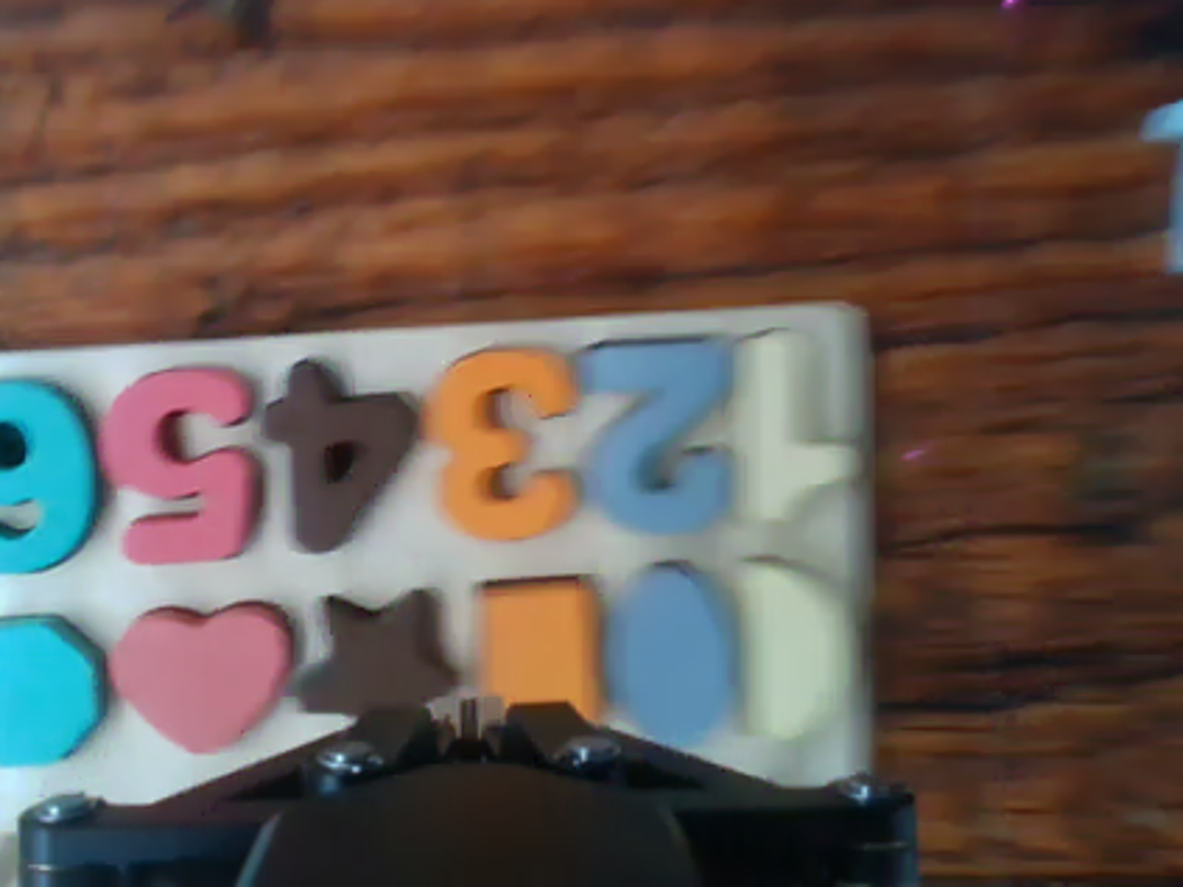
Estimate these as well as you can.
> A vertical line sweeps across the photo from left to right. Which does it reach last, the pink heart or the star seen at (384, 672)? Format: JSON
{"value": "the star"}
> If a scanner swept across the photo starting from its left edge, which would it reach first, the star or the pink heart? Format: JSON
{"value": "the pink heart"}
